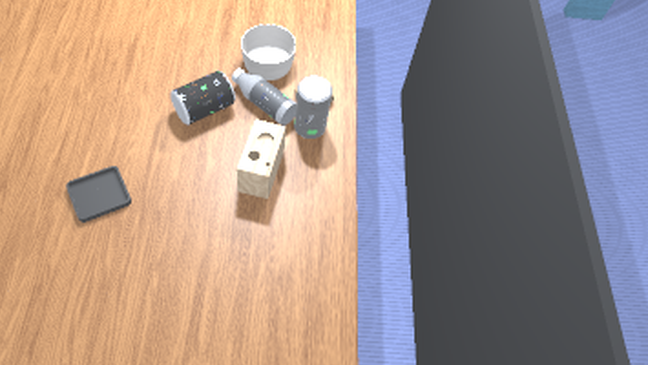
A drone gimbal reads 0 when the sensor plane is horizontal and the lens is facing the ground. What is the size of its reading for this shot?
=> about 33 degrees
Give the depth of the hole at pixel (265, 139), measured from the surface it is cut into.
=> about 0.009 meters
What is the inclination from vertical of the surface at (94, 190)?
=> about 90 degrees
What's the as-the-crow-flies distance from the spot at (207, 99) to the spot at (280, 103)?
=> about 0.143 meters
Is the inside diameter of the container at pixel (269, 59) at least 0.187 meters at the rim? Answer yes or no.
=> no
